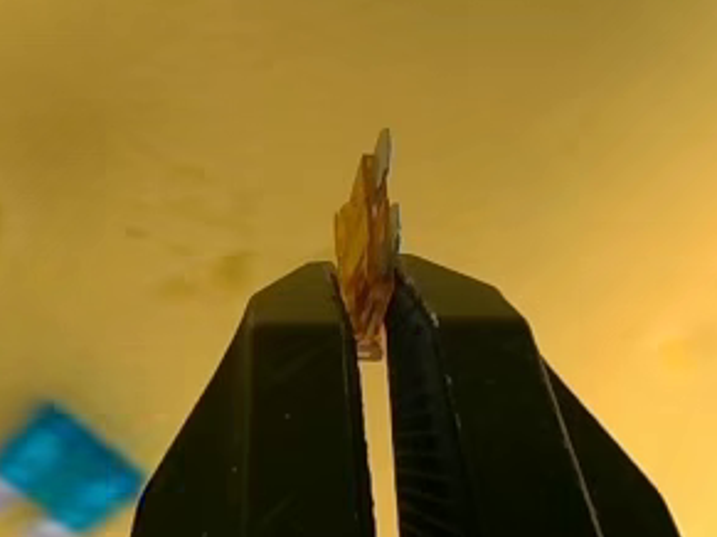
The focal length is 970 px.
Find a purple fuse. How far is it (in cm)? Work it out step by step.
Position in the image: (52, 464)
Edges: (4, 443), (104, 520)
Apparent size = √((104 - 4)² + (520 - 443)²) = 126 px
Actual size ≈ 1.6 cm
Distance from the camera = focal length × actual size / apparent size = 970 × 1.6 / 126 = 12.3 cm
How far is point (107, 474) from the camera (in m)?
0.120
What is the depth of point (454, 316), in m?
0.078
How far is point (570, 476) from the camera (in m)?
0.065
